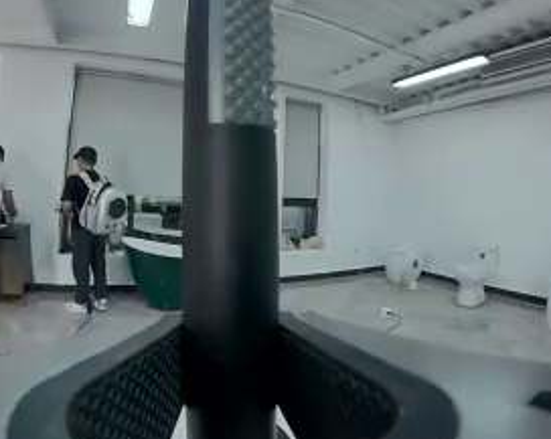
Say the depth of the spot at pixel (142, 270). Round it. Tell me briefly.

About 2.8 m from the camera.

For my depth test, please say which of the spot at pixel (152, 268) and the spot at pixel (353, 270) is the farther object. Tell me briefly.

Farther: the spot at pixel (353, 270)

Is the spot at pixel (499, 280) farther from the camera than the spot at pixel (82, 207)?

Yep

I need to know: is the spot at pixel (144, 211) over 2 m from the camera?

Yep

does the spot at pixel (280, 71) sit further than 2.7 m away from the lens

Yep

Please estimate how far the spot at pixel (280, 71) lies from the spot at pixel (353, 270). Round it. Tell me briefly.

I get 3.2 m.

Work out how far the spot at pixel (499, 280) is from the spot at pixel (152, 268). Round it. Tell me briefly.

Just about 4.2 m.

